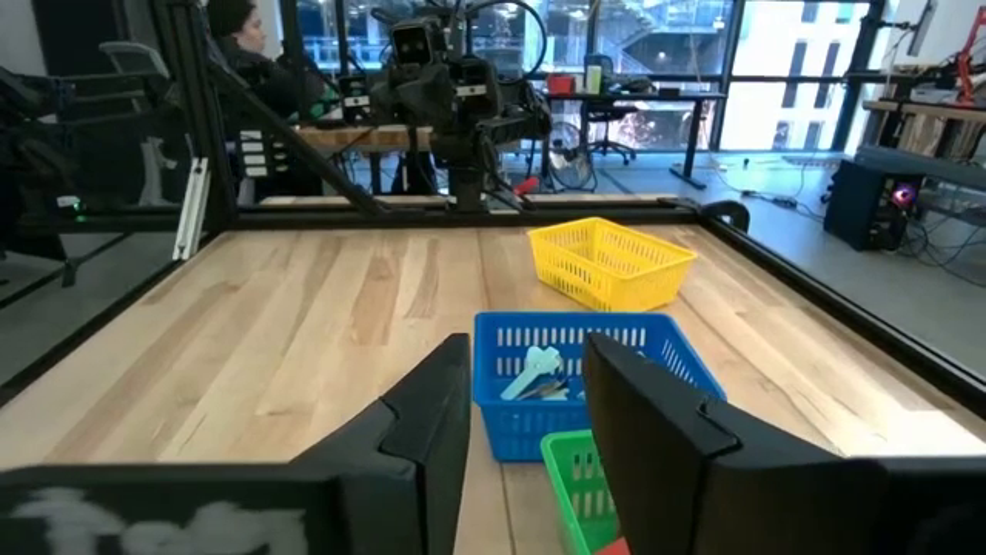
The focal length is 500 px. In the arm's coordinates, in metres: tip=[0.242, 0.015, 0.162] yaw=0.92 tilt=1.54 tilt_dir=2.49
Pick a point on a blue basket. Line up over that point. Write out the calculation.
Blue basket: pixel (521, 421)
Spot straight below the gripper: below the picture
Offset right in the picture: about 0.002 m
Offset up in the picture: about 0.154 m
Picture right, in the arm's axes = (cos(yaw), sin(yaw)) = (cos(0.92), sin(0.92)) = (0.606, 0.796)
Picture up, in the arm's axes = (-sin(yaw), cos(yaw)) = (-0.796, 0.606)
Move = offset right * picture right + offset up * picture up = 0.002 * (0.606, 0.796) + 0.154 * (-0.796, 0.606) = (-0.121, 0.095) m
Goal = tip + move = (0.242, 0.015) + (-0.121, 0.095) = (0.121, 0.110) m
Distance to move = sqrt((-0.121)^2 + 0.095^2) = 0.154 m
Lined up before the move (within 0.02 m)? 0.154 >= 0.02, so no
